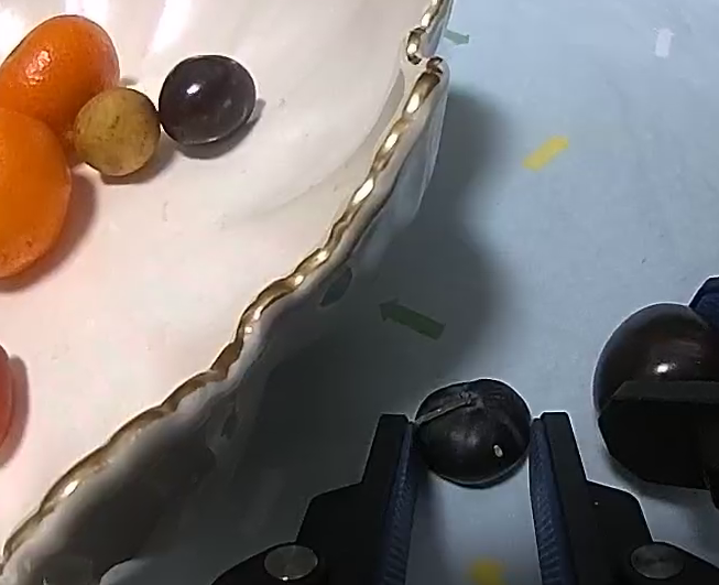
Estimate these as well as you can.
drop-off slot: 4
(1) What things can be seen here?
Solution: There is a white dish with a wavy gold rim, some orange, yellowish and dark round fruit, a black gripper, and a pale blue surface with small coloured marks.
(2) the depth at the small dark blueberry seen at (472, 446)? No need to be exact.
Solution: 5 inches.
(3) For this image, determine the depth of the fruit-filled scalloped bowl seen at (217, 285). No need to be exact.
Solution: 6 inches.
(4) What's the camera's distance to point (601, 393)? No need to be exact.
Solution: 5 inches.
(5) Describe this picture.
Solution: A gripper's jaws are around a dark round object on a pale blue surface, beside a white gold-rimmed dish holding several pieces of fruit.
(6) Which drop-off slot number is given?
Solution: The drop-off slot is 4.
